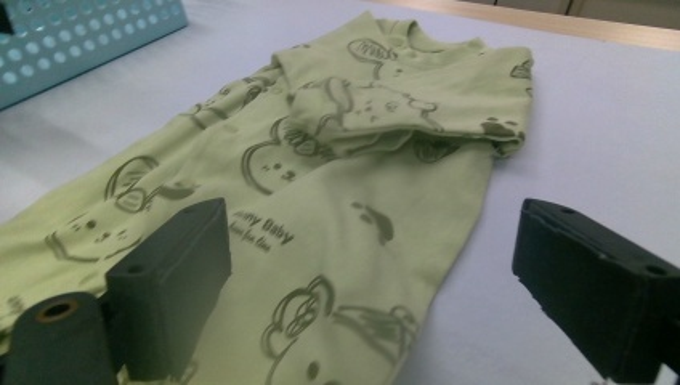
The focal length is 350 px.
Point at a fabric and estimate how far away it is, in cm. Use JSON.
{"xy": [344, 145], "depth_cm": 21.5}
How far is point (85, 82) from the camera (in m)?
0.35
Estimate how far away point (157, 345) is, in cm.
6.5
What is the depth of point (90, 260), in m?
0.19
